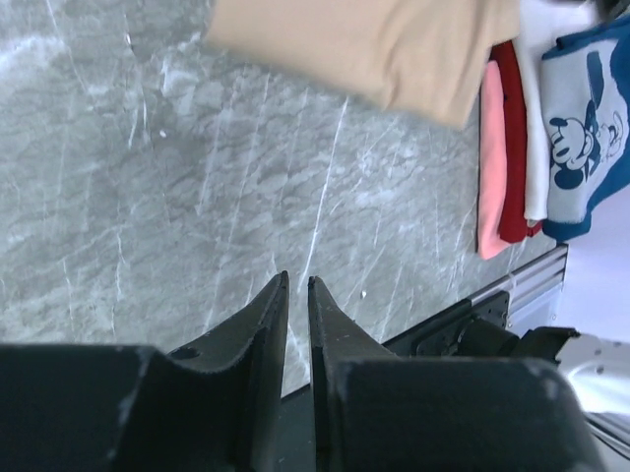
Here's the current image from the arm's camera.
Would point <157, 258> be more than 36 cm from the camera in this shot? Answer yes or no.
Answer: No
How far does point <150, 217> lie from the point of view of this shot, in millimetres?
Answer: Close to 260 mm.
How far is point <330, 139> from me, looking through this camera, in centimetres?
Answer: Somewhere near 32.6 cm.
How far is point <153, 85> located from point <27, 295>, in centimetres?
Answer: Best guess: 15.0 cm.
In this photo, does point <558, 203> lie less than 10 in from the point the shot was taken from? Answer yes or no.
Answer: No
